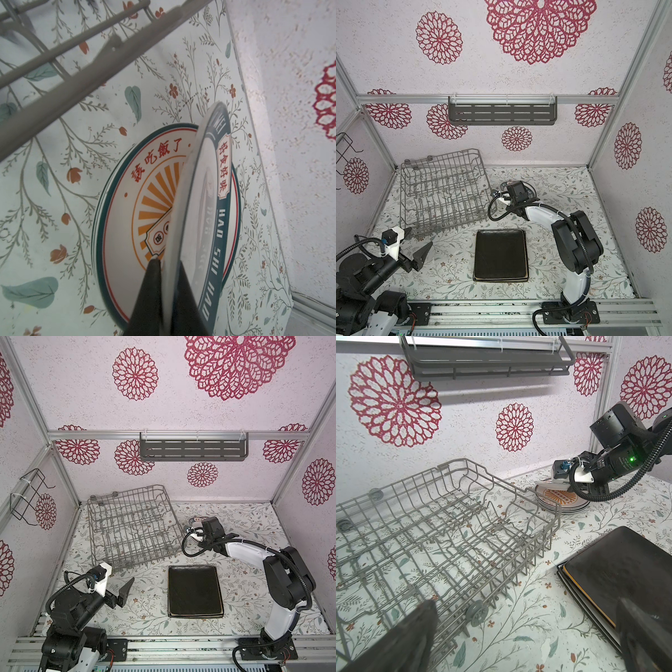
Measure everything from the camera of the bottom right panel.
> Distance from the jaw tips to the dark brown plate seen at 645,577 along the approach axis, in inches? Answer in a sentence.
For the fingertips to be even with the dark brown plate seen at 645,577, the arm must advance 7.4 inches.
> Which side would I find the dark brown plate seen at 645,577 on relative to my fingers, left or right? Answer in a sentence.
From the hand's current position, the dark brown plate seen at 645,577 is to the right.
